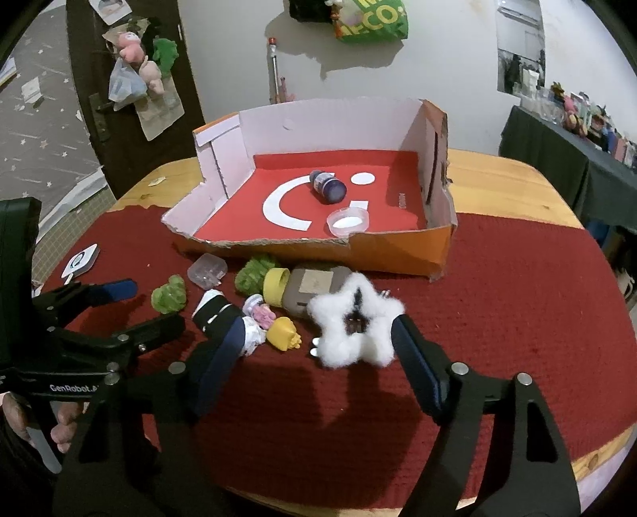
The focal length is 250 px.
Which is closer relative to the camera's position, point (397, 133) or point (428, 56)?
point (397, 133)

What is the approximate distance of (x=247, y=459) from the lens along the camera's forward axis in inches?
4.19

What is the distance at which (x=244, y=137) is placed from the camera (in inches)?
13.81

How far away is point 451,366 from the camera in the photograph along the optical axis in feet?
0.23

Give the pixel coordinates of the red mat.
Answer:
(498, 299)

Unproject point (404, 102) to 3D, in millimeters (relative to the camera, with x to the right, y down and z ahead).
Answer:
(114, -198, 260)

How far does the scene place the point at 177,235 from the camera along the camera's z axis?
21.5cm

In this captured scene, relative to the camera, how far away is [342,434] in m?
0.12

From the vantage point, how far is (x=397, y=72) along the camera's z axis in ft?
2.92

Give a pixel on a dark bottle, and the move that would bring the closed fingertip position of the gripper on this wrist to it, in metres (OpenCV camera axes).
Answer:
(327, 187), offset (0.012, -0.113, 0.144)

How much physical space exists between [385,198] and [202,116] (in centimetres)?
163.5

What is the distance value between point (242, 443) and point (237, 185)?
33.6 centimetres

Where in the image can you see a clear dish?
(348, 222)

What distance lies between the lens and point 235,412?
131 mm

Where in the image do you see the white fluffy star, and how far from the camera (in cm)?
(355, 324), 15.8 cm

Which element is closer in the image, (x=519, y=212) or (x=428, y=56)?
(x=519, y=212)

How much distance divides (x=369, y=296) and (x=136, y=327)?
0.494 ft

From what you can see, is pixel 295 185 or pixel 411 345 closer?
pixel 411 345

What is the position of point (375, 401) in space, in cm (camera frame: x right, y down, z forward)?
(3.6, 9.0, 12.8)

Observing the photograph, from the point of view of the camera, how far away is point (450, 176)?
0.32 metres

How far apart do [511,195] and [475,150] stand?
1.04 meters
